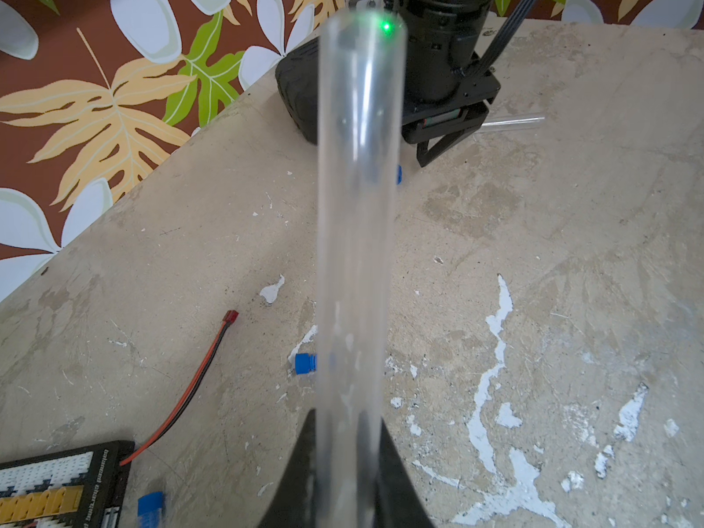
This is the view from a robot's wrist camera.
As far as I can tell, the spot at x=603, y=105 is 34.3 cm from the camera.
From where the picture was taken, the spot at x=694, y=203 is about 26.8 cm away.
From the lens, the spot at x=197, y=217 is about 38.2 cm away.
The depth of the spot at x=203, y=439 is 24.5 cm.
Comparing the spot at x=453, y=46 and the spot at x=616, y=214, the more distant object is the spot at x=616, y=214.
The z-distance from the camera to the spot at x=408, y=353 is 24.9 cm.
